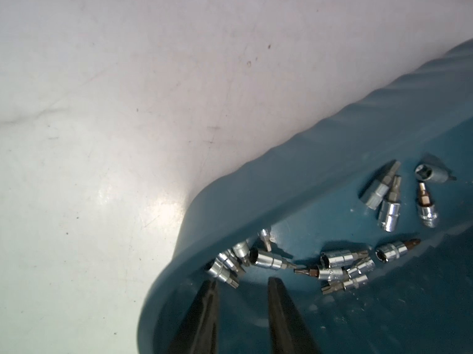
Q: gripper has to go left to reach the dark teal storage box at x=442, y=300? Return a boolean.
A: False
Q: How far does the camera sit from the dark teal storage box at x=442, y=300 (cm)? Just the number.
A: 14.9
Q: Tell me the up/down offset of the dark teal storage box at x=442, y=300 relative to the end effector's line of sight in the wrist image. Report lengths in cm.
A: down: 5.9
